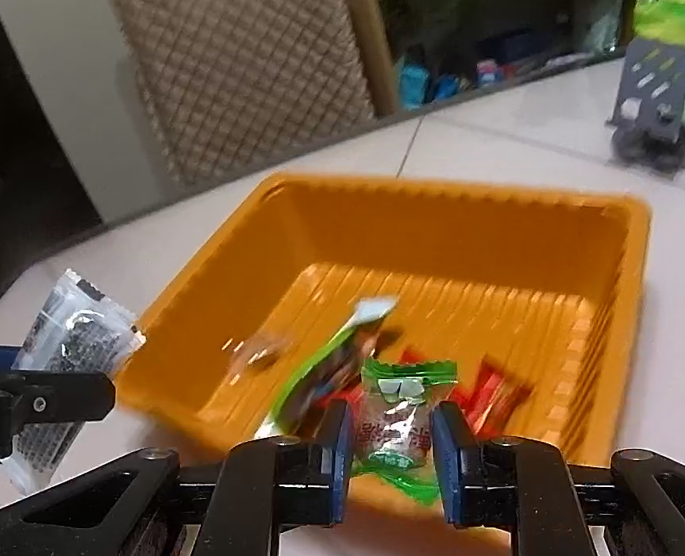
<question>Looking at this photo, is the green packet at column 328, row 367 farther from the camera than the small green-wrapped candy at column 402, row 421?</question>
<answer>yes</answer>
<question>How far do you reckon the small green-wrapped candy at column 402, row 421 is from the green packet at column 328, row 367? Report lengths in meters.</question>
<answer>0.197 meters</answer>
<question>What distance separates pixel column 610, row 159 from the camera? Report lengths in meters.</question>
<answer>0.455 meters</answer>
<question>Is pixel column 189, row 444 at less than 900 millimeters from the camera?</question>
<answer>yes</answer>
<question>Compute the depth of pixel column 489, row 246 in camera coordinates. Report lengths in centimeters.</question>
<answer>36.8 centimeters</answer>
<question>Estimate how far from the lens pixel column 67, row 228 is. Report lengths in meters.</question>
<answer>2.250 meters</answer>
